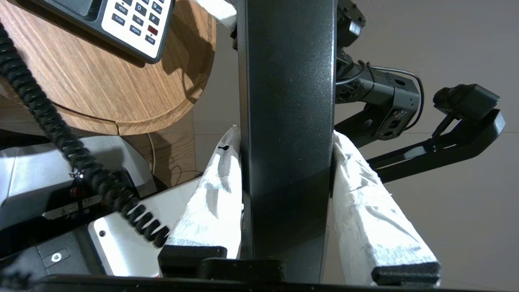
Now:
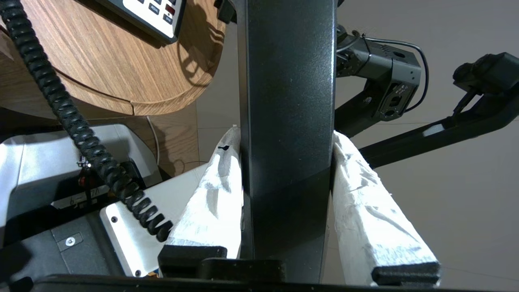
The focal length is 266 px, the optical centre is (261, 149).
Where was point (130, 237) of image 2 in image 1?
[118, 250]
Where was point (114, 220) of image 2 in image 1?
[102, 234]
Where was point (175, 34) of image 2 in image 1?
[158, 53]
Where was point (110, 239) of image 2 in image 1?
[98, 253]
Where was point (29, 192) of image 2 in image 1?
[20, 204]
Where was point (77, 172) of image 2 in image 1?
[69, 183]
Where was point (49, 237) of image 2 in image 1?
[35, 253]
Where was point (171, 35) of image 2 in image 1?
[153, 55]
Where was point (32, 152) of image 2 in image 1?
[23, 164]
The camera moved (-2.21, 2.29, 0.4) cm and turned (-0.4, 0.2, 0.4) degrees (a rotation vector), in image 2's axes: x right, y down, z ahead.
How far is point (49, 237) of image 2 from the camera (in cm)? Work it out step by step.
Same point in image 1: (35, 253)
Lens distortion: small
Without the rotation = (35, 253) rotated by (0.4, -0.2, -0.4) degrees = (35, 253)
Parallax in y = 253 - 237 = 16 px
Pixels from centre = 253 - 149 = 104 px
Depth = (focal length × move down - pixels from centre × move ahead) / parallax = (266 × 2.29 - 104 × 0.4) / 16 = (609.14 - 41.6) / 16 = 567.54 / 16 = 35.5 cm
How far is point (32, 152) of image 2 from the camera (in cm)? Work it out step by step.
Same point in image 1: (23, 164)
Lens distortion: small
Without the rotation = (23, 164) rotated by (0.4, -0.2, -0.4) degrees = (22, 164)
Parallax in y = 164 - 152 = 12 px
Pixels from centre = 164 - 149 = 15 px
Depth = (focal length × move down - pixels from centre × move ahead) / parallax = (266 × 2.29 - 15 × 0.4) / 12 = (609.14 - 6) / 12 = 603.14 / 12 = 50.3 cm
